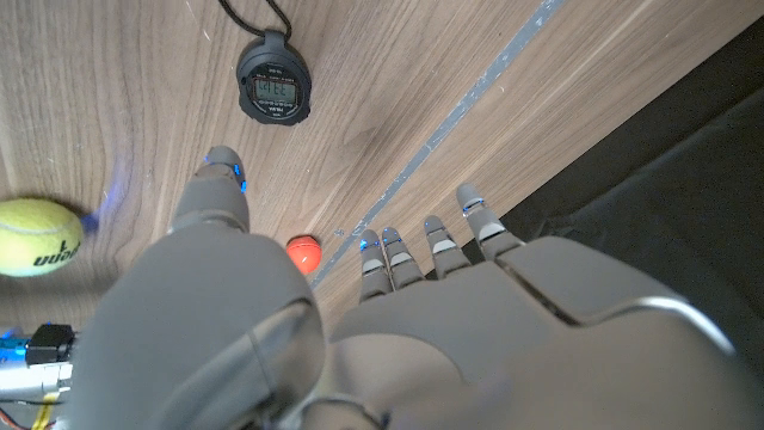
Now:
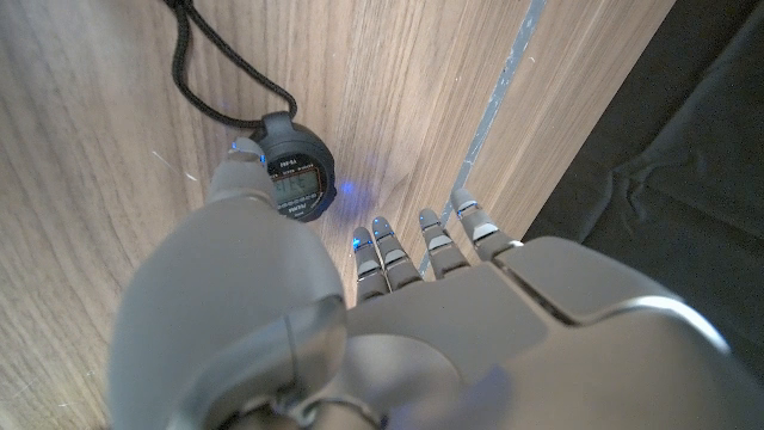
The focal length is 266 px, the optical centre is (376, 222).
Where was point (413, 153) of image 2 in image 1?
[383, 113]
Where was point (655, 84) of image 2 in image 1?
[602, 164]
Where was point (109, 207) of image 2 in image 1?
[142, 25]
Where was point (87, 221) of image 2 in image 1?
[124, 28]
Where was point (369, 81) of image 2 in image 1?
[361, 35]
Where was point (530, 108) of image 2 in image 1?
[493, 129]
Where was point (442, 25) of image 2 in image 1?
[430, 22]
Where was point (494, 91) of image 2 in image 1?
[464, 98]
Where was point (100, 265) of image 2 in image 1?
[120, 66]
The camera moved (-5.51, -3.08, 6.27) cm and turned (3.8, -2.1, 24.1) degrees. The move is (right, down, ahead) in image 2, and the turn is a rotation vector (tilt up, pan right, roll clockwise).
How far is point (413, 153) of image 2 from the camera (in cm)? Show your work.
Same point in image 1: (383, 113)
Lens distortion: small, but non-square pixels can throw off triangulation
Depth ≈ 23.1 cm
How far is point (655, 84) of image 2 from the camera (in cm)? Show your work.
Same point in image 1: (602, 164)
Lens distortion: small, but non-square pixels can throw off triangulation
Depth ≈ 33.8 cm
